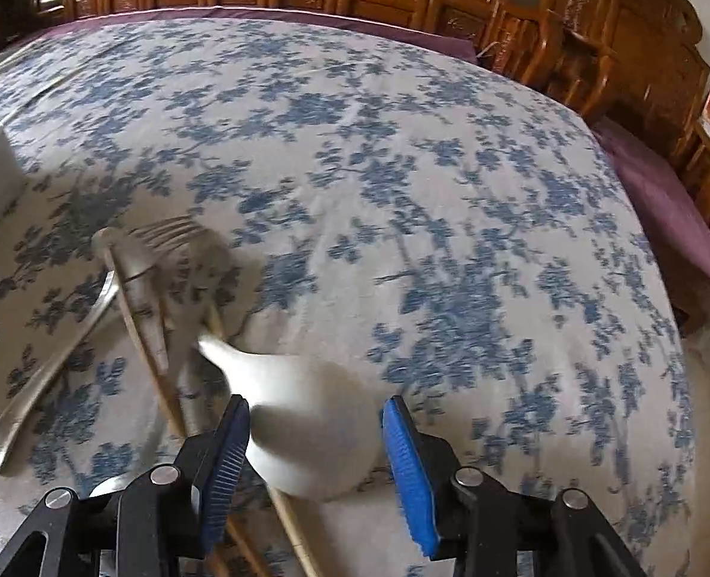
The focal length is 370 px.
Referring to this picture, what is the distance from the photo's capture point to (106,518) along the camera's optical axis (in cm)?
5.5

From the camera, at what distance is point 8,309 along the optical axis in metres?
0.137

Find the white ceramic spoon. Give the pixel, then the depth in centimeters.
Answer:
(307, 420), 12.2 centimeters

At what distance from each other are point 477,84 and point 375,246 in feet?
1.142

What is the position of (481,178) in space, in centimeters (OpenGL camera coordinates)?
(10.0, 8.7, -26.9)

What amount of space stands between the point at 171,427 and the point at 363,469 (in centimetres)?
7.9

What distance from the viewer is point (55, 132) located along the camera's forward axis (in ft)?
0.749

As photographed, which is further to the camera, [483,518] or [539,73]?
[539,73]

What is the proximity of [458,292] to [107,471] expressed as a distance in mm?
193

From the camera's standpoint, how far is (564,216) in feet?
0.886

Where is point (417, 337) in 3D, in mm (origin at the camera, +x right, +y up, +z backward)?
(31, -24, -177)

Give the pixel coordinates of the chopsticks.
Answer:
[155, 375]

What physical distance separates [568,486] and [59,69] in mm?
676

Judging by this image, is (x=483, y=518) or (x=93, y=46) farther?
(x=93, y=46)

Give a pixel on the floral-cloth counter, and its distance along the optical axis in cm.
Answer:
(438, 210), 23.3 cm

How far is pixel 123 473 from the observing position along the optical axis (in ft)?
0.369

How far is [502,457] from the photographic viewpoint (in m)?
0.149

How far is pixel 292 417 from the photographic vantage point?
12.2 cm

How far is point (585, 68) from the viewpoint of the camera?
0.551m

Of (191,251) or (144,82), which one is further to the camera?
(144,82)
